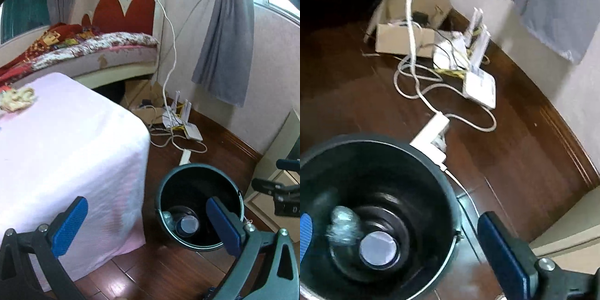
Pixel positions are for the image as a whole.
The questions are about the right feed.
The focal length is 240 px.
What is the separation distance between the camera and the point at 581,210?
53.5 cm

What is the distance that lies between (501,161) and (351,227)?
17.08 inches

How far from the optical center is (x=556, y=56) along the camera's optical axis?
65.4cm

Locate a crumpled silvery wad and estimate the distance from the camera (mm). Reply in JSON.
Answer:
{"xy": [345, 225], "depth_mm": 421}

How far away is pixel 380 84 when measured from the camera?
69.8cm

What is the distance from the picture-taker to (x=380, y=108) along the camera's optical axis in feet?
2.139

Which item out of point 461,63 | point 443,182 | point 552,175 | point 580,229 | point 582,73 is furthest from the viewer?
point 461,63

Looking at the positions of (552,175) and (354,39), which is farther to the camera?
(354,39)

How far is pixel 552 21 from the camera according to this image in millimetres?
436

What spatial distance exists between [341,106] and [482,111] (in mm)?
426

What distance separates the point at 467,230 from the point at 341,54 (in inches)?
27.39

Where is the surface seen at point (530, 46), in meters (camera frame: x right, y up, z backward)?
(0.287, 0.339, -0.719)

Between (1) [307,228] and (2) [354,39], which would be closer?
(1) [307,228]

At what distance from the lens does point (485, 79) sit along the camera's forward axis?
0.772m

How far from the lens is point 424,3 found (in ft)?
2.787

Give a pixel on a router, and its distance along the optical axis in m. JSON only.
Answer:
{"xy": [480, 84], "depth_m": 0.748}

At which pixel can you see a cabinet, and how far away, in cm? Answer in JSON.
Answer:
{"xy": [585, 223], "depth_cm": 38.5}

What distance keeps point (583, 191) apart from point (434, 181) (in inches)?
23.91

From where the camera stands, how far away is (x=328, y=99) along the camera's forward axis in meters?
0.619

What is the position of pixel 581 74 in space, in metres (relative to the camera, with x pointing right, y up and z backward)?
(0.402, 0.214, -0.603)
